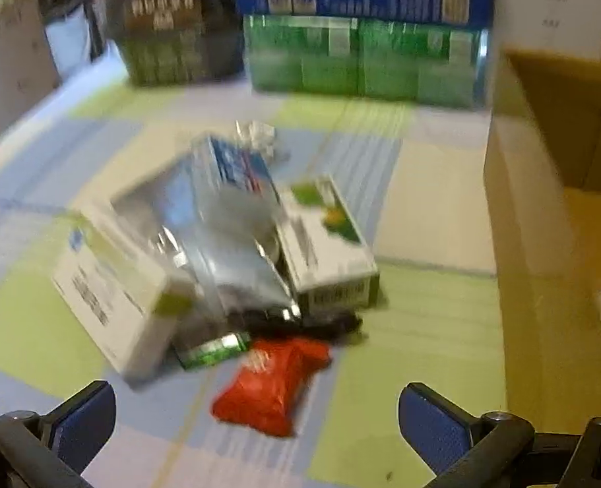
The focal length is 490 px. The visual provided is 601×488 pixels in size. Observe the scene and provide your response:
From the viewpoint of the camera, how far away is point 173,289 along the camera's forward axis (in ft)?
0.891

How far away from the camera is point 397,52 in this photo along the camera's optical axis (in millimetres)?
495

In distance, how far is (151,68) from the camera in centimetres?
59.7

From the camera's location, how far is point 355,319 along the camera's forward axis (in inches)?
12.20

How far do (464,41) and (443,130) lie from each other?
0.323ft

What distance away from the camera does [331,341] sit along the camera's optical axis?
309 millimetres

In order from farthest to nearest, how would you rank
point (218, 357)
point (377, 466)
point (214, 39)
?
1. point (214, 39)
2. point (218, 357)
3. point (377, 466)

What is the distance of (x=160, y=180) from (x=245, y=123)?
6.91 inches

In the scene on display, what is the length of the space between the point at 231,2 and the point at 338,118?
197 millimetres

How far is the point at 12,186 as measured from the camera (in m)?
0.473

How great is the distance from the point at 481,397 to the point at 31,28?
1474 millimetres

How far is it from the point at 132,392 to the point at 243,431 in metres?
0.076

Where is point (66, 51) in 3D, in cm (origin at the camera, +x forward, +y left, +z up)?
(139.4, 74.3, 63.9)

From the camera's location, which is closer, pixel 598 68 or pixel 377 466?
pixel 377 466

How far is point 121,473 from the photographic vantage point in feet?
0.792

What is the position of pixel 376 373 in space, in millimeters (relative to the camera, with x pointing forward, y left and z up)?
(289, -47, -78)

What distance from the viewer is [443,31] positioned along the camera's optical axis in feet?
1.536

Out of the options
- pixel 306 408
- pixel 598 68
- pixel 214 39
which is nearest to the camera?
pixel 306 408

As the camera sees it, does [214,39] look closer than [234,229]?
No

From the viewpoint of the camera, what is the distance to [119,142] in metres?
0.521

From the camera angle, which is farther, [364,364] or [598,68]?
[598,68]

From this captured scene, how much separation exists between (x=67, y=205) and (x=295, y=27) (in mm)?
306

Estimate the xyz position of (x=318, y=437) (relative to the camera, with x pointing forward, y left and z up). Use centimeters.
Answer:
(25.9, -1.2, -10.7)
